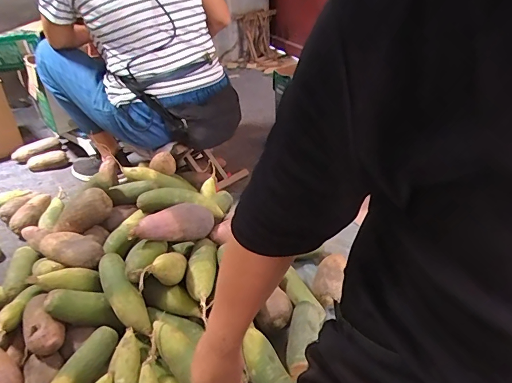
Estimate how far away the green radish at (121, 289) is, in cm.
71.0
